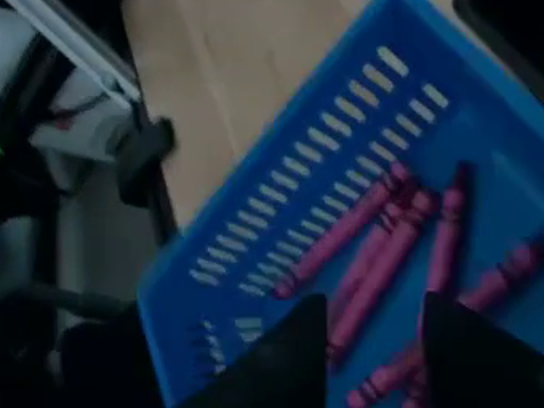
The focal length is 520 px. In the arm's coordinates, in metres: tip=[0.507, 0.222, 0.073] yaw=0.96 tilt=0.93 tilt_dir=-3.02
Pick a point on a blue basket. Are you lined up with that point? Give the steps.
Blue basket: at (485, 138)
Going straight down, the gripper lands at: (521, 328)
Gap right in the picture: about -0.006 m
Gap up in the picture: about 0.066 m
Picture right, in the arm's axes = (cos(yaw), sin(yaw)) = (cos(0.96), sin(0.96)) = (0.574, 0.819)
Picture up, in the arm's axes = (-sin(yaw), cos(yaw)) = (-0.819, 0.574)
Move = gap right * picture right + gap up * picture up = -0.006 * (0.574, 0.819) + 0.066 * (-0.819, 0.574) = (-0.057, 0.033) m
Goal = tip + move = (0.507, 0.222) + (-0.057, 0.033) = (0.450, 0.255) m
Distance to move = sqrt((-0.057)^2 + 0.033^2) = 0.066 m
Lined up (within 0.02 m)? 0.066 >= 0.02, so no
